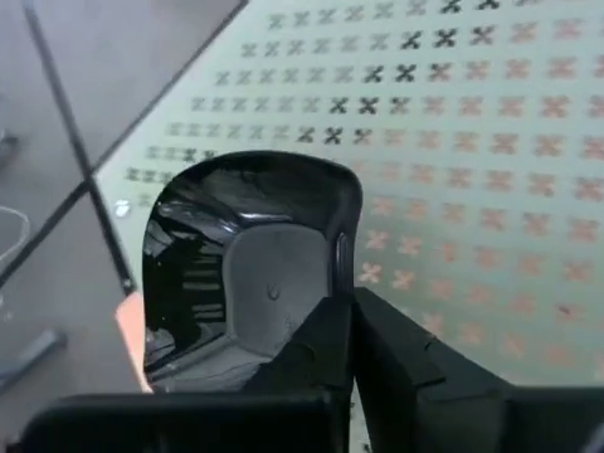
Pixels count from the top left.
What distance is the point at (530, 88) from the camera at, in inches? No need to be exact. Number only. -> 5
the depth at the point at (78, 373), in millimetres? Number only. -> 1622
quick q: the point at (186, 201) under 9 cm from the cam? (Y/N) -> N
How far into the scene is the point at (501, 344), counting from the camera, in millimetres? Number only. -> 111
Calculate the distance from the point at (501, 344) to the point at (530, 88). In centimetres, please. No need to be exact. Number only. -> 7
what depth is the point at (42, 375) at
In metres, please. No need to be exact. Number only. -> 1.74
